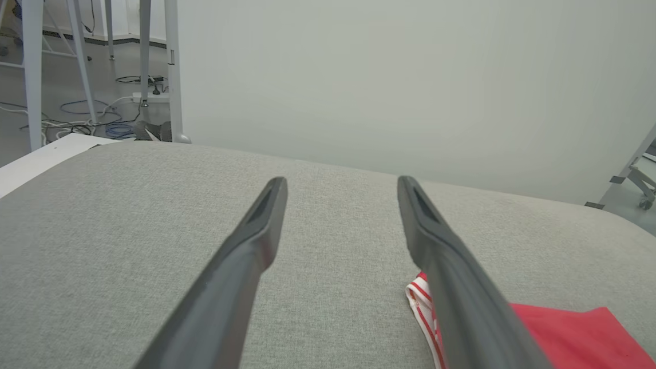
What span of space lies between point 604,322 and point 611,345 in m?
0.03

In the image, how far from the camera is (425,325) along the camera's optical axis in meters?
0.25

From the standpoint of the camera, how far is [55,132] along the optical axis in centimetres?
109.3

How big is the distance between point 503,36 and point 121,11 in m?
3.06

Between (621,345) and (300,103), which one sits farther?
(300,103)

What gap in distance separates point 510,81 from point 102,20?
9.745 feet

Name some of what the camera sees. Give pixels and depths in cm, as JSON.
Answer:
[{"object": "garment", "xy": [572, 336], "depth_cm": 24.6}]

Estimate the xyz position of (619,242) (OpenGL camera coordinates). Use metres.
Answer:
(0.498, -0.101, -0.453)

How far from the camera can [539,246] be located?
387mm

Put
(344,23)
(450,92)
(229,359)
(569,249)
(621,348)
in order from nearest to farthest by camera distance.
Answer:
(229,359)
(621,348)
(569,249)
(344,23)
(450,92)

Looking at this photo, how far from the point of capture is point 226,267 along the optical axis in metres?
0.07

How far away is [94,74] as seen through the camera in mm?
1779

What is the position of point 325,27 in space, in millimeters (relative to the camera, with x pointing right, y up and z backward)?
(-5, 344, -590)

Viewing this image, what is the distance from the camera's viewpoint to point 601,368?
8.66 inches

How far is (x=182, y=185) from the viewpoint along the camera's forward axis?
1.190 feet

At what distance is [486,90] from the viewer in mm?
635

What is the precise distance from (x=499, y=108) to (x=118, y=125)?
1491mm

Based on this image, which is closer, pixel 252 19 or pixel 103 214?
pixel 103 214
